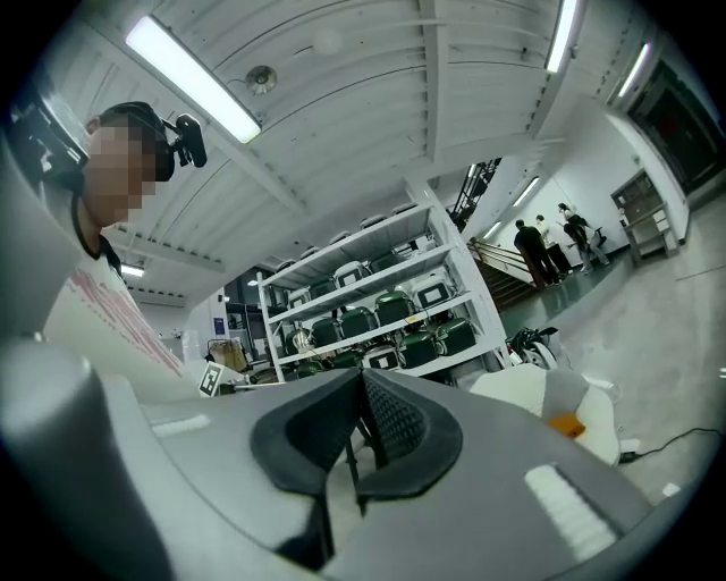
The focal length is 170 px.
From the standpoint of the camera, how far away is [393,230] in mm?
1654

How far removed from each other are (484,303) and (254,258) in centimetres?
303.3

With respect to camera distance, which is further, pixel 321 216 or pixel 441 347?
pixel 321 216

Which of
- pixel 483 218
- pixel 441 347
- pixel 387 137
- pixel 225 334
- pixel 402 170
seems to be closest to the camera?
pixel 441 347

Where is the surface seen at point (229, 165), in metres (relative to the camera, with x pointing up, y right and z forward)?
(1.199, -1.332, 1.231)

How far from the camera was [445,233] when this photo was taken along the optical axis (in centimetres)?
148.0

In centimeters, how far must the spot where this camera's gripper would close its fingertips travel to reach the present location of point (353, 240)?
151.5

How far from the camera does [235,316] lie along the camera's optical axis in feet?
15.571

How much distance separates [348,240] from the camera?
154.6 centimetres

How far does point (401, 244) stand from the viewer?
2031 millimetres

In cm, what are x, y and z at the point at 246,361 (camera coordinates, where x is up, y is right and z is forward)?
(-204.2, -312.1, 384.0)

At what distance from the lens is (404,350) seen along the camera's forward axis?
1.309 metres

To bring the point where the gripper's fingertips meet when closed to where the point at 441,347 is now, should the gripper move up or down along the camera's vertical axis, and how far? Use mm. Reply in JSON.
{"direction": "down", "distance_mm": 453}

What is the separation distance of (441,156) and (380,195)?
42.26 inches

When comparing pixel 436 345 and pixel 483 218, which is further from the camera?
pixel 483 218

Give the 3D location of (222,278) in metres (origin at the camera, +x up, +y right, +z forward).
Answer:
(0.126, -2.659, 2.707)

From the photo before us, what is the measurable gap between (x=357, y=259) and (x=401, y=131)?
162.1cm

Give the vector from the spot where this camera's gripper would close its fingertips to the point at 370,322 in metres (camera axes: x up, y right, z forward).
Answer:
(-0.285, 0.070, 1.406)

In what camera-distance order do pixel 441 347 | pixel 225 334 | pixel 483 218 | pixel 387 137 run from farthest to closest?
pixel 483 218, pixel 225 334, pixel 387 137, pixel 441 347

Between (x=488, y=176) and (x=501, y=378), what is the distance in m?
5.034

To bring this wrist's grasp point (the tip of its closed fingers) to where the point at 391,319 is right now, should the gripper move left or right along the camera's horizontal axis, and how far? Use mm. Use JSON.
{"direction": "right", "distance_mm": 244}

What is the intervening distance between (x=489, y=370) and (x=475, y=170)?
502.7cm

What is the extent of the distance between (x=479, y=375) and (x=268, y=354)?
599.1cm

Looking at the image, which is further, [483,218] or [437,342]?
[483,218]

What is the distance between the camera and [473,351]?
114.6cm

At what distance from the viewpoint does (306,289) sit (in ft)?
5.841

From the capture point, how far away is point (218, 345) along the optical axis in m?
3.497
